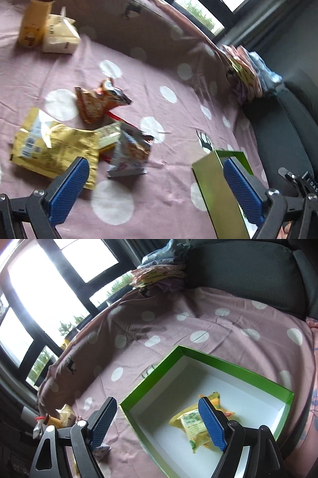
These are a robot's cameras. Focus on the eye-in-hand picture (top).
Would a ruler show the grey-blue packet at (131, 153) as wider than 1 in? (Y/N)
Y
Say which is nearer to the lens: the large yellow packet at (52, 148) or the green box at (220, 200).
large yellow packet
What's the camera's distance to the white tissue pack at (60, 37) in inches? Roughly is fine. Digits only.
11
